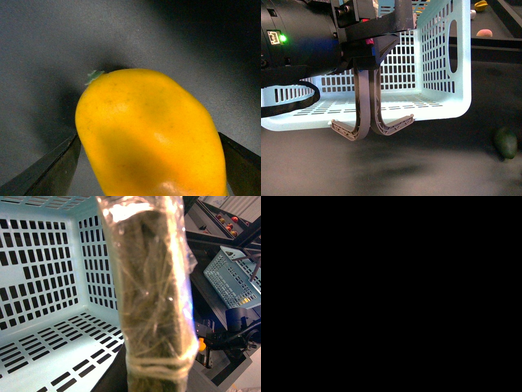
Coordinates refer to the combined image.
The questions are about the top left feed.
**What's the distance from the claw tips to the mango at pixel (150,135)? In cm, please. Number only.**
3.5

